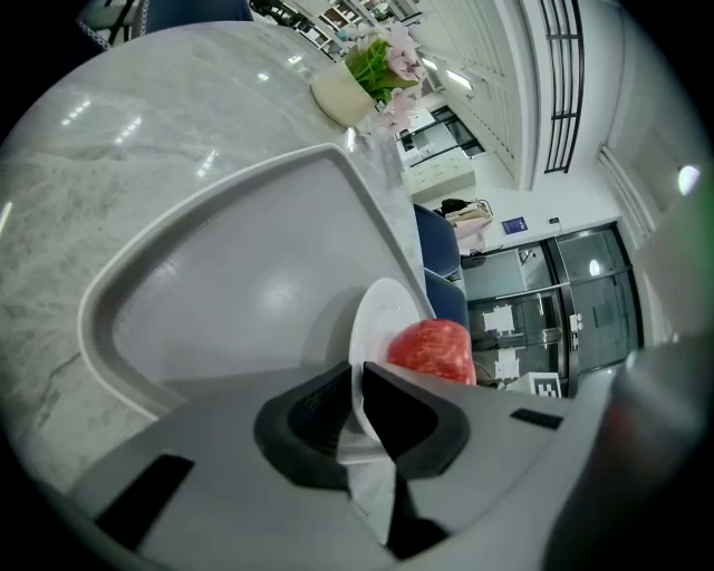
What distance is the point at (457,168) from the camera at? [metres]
approx. 2.92 m
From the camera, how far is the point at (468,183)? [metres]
approx. 3.04 m
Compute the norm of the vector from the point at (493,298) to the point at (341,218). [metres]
approx. 3.79 m
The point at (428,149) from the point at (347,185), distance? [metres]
approx. 5.24 m
